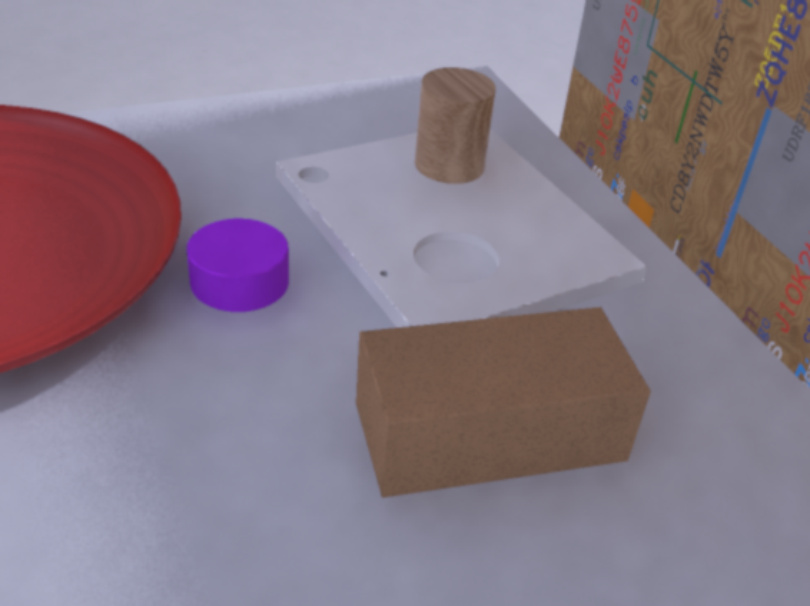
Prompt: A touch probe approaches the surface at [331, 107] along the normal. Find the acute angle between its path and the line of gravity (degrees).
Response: 0°

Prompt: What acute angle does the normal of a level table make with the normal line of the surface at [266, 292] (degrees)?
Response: 90°

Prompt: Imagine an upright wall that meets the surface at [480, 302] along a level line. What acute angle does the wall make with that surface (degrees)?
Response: 90°

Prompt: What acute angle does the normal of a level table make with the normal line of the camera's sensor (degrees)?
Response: 51°

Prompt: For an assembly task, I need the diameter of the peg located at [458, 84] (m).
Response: 0.047 metres

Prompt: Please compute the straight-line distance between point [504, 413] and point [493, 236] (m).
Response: 0.190 metres

